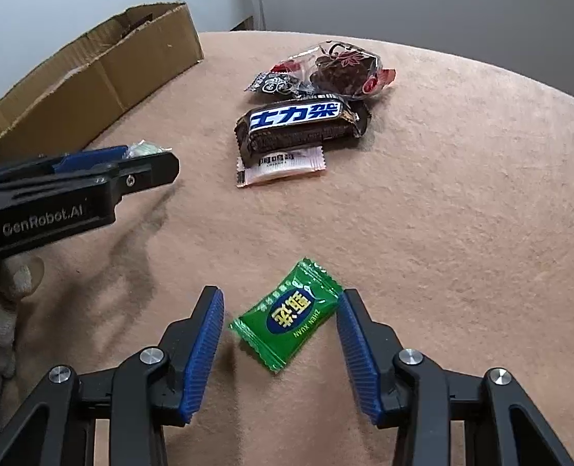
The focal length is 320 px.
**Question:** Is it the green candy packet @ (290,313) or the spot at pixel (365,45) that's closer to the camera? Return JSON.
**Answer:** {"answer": "green candy packet @ (290,313)"}

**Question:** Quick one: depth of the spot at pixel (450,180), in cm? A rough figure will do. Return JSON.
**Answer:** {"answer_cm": 16}

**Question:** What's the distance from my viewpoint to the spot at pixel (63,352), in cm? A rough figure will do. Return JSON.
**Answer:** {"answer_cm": 14}

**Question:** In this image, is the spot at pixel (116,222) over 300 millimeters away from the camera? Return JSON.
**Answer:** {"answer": false}

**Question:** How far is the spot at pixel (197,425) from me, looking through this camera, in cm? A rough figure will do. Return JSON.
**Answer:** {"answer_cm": 11}

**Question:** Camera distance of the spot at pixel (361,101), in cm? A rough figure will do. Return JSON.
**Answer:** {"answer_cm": 19}

